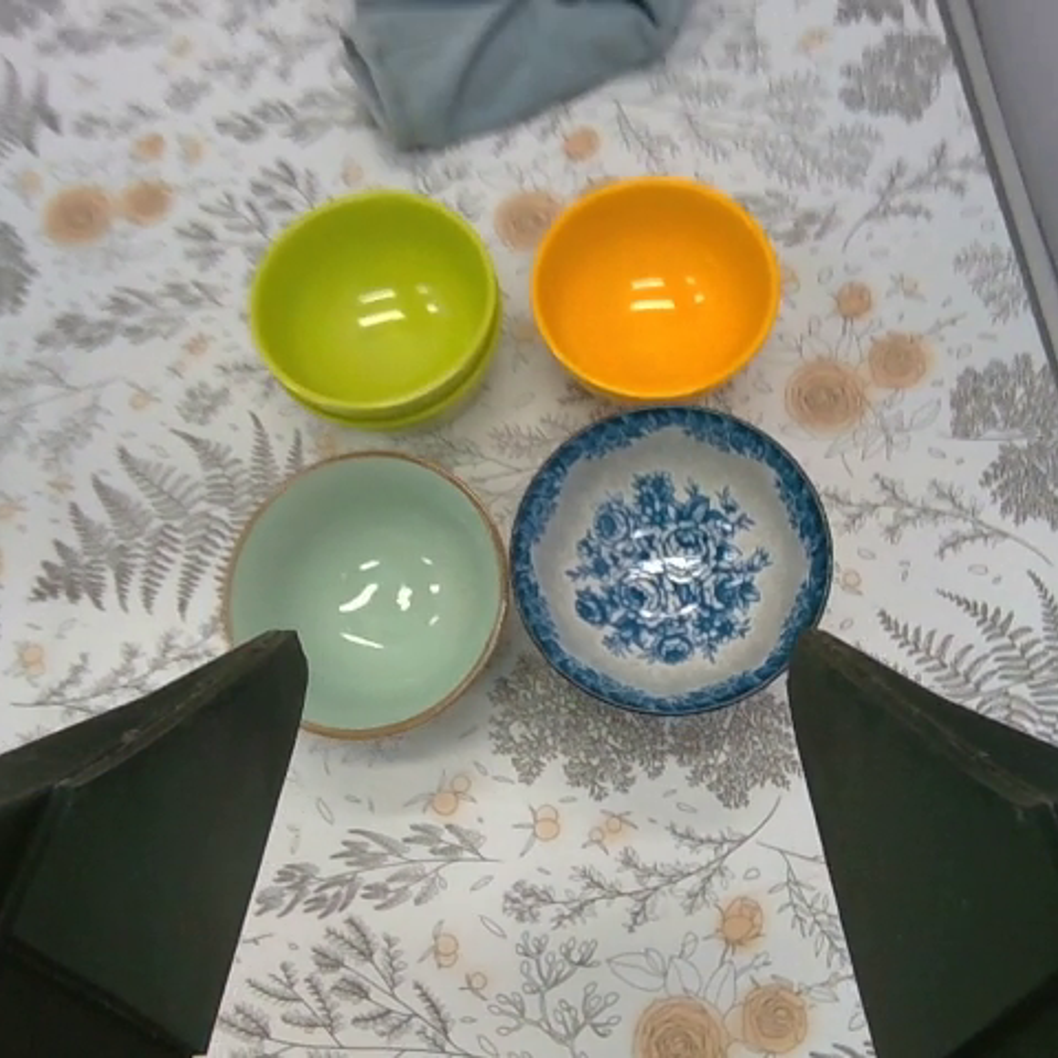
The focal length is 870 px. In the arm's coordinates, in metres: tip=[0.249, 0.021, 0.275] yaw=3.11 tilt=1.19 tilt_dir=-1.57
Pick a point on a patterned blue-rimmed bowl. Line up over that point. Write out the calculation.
Patterned blue-rimmed bowl: pixel (671, 534)
Where the gripper would land: (601, 754)
Error right in the picture ≈ 0.033 m
Error up in the picture ≈ 0.088 m
Picture right, in the arm's axes = (cos(yaw), sin(yaw)) = (cos(3.11), sin(3.11)) = (-1.000, 0.032)
Picture up, in the arm's axes = (-sin(yaw), cos(yaw)) = (-0.032, -1.000)
Move = error right × picture right + error up × picture up = 0.033 × (-1.000, 0.032) + 0.088 × (-0.032, -1.000) = (-0.036, -0.087) m
New position = tip + move = (0.249, 0.021) + (-0.036, -0.087) = (0.213, -0.066) m
Distance to move = √((-0.036)² + (-0.087)²) = 0.094 m
Lined up before moving (within 0.02 m)? 0.094 ≥ 0.02, so no
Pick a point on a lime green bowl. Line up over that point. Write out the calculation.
Lime green bowl: pixel (378, 287)
Where the gripper would land: (601, 754)
Error right in the picture ≈ -0.103 m
Error up in the picture ≈ 0.218 m
Picture right, in the arm's axes = (cos(yaw), sin(yaw)) = (cos(3.11), sin(3.11)) = (-1.000, 0.032)
Picture up, in the arm's axes = (-sin(yaw), cos(yaw)) = (-0.032, -1.000)
Move = error right × picture right + error up × picture up = -0.103 × (-1.000, 0.032) + 0.218 × (-0.032, -1.000) = (0.096, -0.221) m
New position = tip + move = (0.249, 0.021) + (0.096, -0.221) = (0.345, -0.200) m
Distance to move = √(0.096² + (-0.221)²) = 0.241 m
Lined up before moving (within 0.02 m)? 0.241 ≥ 0.02, so no
